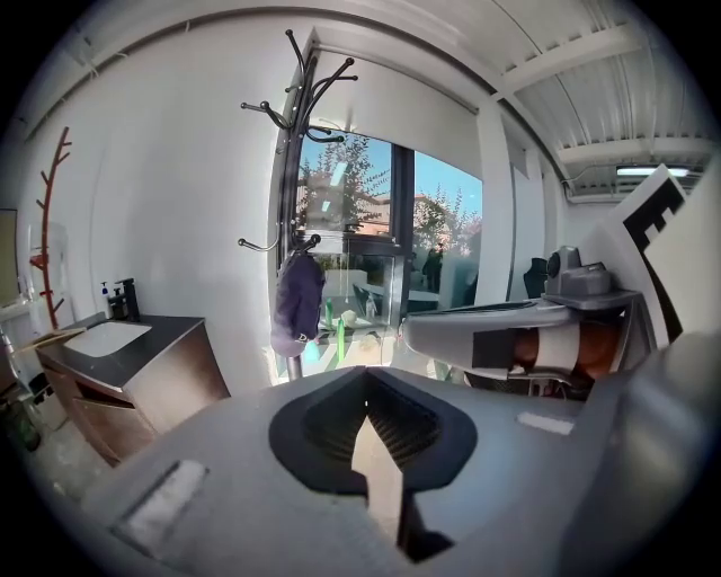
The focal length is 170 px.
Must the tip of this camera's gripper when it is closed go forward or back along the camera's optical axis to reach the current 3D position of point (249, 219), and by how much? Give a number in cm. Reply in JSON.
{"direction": "forward", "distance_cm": 45.3}

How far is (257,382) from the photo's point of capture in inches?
26.63

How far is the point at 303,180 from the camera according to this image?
2.738 feet

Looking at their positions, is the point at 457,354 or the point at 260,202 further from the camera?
the point at 260,202

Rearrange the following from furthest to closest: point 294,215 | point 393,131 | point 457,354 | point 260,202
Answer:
point 393,131 → point 260,202 → point 294,215 → point 457,354

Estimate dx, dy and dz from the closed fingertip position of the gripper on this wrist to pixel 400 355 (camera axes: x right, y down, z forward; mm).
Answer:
(219, 353, 836)

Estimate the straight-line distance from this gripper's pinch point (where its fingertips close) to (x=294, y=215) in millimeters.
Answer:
403

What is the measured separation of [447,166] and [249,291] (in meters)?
1.499

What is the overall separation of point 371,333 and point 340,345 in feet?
1.034

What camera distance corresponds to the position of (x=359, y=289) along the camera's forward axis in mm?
1129

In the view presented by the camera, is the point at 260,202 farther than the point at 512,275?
No

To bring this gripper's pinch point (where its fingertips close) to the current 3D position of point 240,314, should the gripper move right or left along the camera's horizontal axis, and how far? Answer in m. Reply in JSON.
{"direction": "left", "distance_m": 0.508}

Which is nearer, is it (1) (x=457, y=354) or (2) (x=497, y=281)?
(1) (x=457, y=354)

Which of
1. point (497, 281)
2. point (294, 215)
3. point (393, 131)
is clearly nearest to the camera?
point (294, 215)

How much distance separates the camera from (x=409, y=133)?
2.794ft

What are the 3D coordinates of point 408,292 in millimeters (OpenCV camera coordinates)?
(310, 39, 1107)

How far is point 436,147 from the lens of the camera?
0.925 meters

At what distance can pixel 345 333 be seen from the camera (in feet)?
3.637

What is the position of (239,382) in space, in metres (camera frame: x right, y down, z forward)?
(-0.586, 0.461, 0.647)

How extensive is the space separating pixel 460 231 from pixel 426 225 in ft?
1.122

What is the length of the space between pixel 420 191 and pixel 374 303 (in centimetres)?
84.2

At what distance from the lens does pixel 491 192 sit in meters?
1.102

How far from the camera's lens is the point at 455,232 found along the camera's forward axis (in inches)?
47.01

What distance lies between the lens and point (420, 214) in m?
1.071

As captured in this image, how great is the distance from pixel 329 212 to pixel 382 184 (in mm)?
396

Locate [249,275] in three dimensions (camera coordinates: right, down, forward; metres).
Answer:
(-0.443, -0.044, 0.600)

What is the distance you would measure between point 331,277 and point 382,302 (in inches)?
15.91
